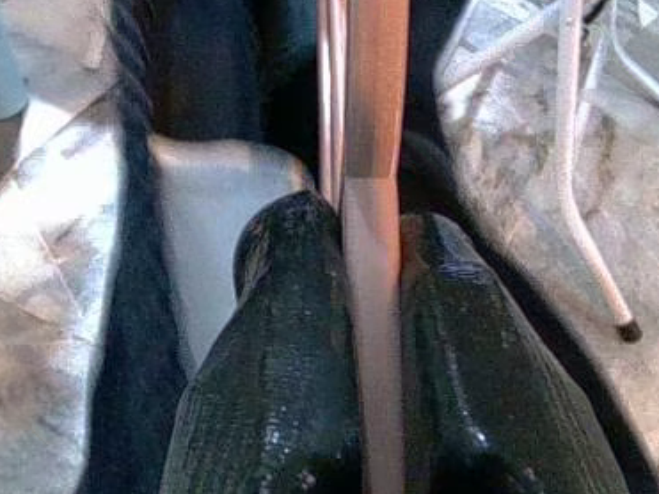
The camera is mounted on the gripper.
Is the distance from the camera to the surface at <13, 39> greater than the distance to the surface at <464, 349>? Write 1 for yes and 0 for no. 1
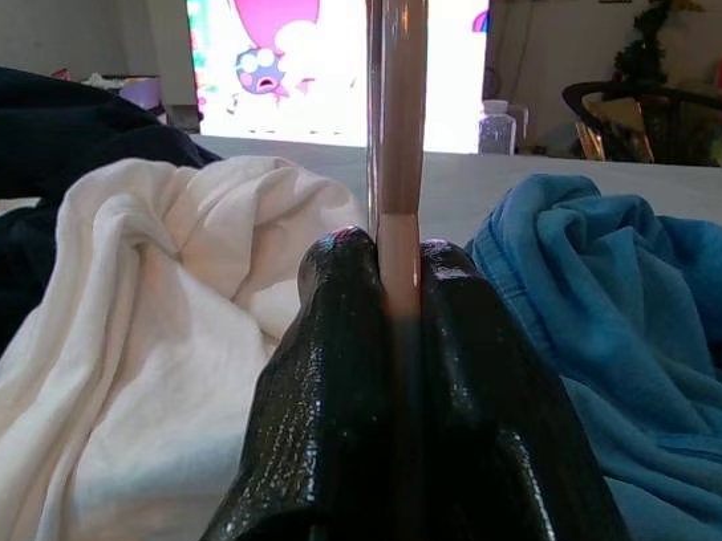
Is the distance from the camera to the surface at <528, 264> greater than the distance to the surface at <410, 157>? Write 1 for yes and 0 for no. 1
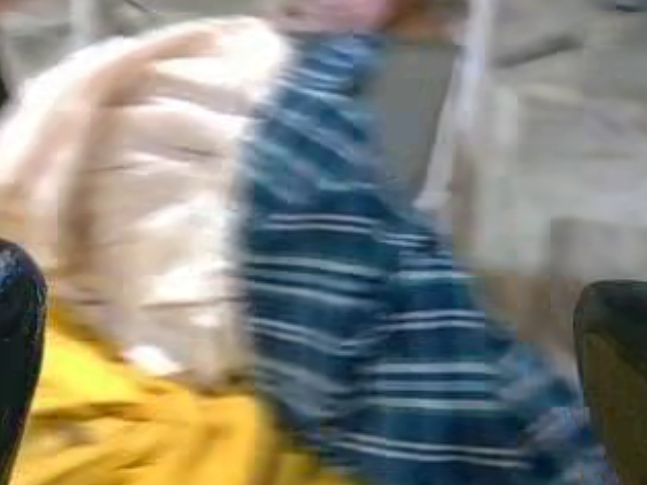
Is the distance from the camera to the surface at <278, 272> greater than the distance to the surface at <210, 44>? Write 1 for yes and 0 for no. 0
